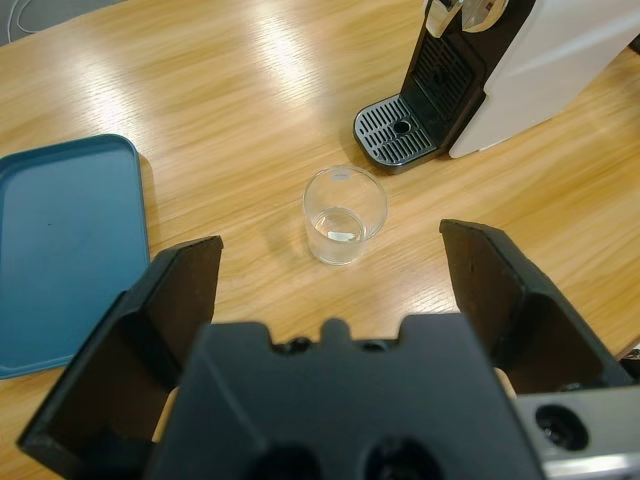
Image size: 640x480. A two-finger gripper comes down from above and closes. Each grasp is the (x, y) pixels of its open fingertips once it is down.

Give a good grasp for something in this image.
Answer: [[297, 196], [392, 220]]

